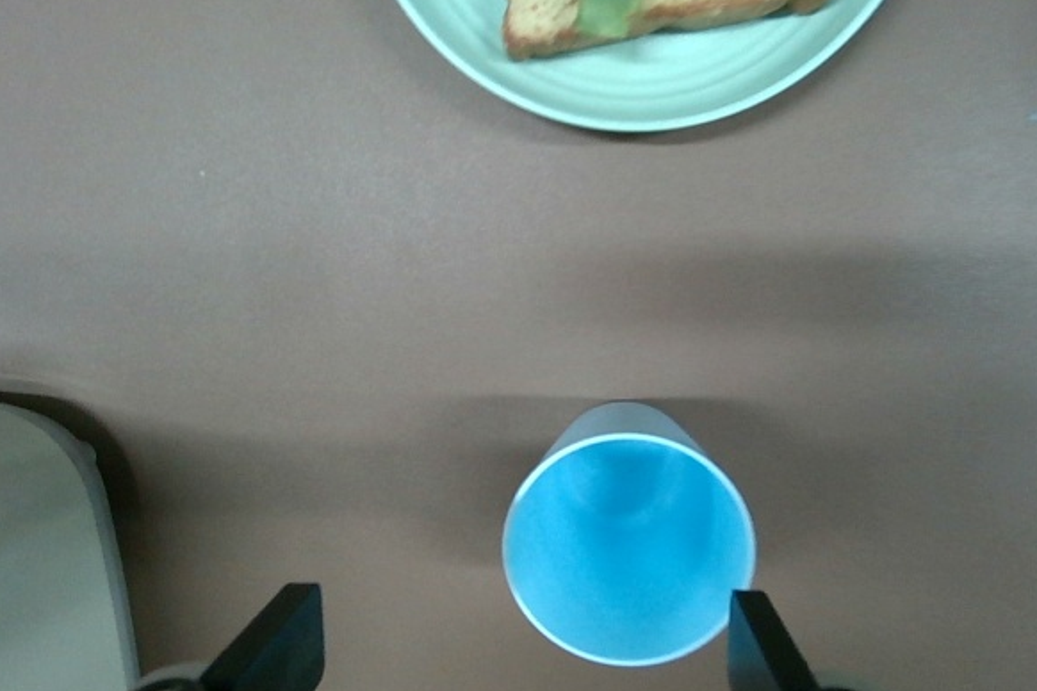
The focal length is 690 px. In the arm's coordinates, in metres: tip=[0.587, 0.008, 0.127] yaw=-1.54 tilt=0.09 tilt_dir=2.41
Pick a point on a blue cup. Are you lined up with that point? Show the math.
Blue cup: at (629, 531)
Where the gripper would land: (564, 467)
Gap right in the image ≈ 0.026 m
Gap up in the image ≈ -0.027 m
Image right, in the arm's axes = (cos(yaw), sin(yaw)) = (cos(-1.54), sin(-1.54)) = (0.031, -1.000)
Image up, in the arm's axes = (-sin(yaw), cos(yaw)) = (1.000, 0.031)
Move = gap right × image right + gap up × image up = 0.026 × (0.031, -1.000) + (-0.027) × (1.000, 0.031) = (-0.026, -0.027) m
New position = tip + move = (0.587, 0.008) + (-0.026, -0.027) = (0.561, -0.019) m
Length of the move = √((-0.026)² + (-0.027)²) = 0.037 m
Lined up (within 0.02 m)? 0.037 ≥ 0.02, so no
